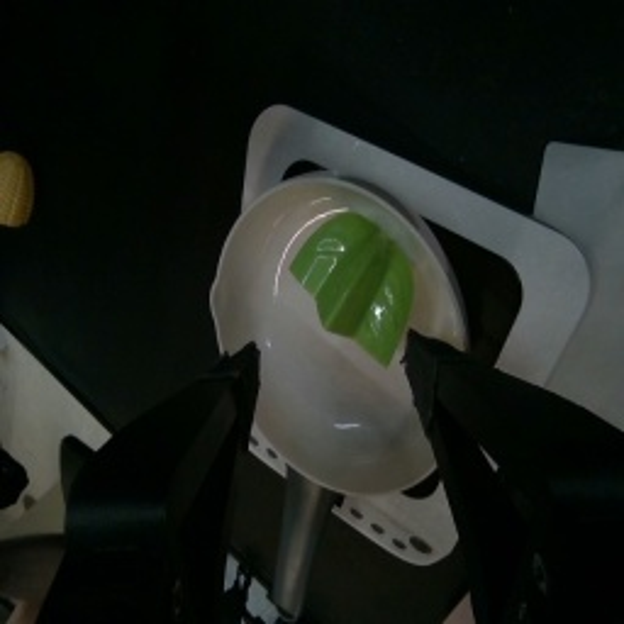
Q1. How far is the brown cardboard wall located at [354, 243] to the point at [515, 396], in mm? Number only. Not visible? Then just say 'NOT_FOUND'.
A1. NOT_FOUND

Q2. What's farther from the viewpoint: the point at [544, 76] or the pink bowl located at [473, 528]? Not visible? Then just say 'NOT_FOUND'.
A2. NOT_FOUND

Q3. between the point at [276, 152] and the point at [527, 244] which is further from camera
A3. point at [276, 152]

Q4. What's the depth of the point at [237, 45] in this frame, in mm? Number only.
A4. 217

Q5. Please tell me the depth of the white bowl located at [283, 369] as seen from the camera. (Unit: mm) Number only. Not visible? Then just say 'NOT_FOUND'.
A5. 208

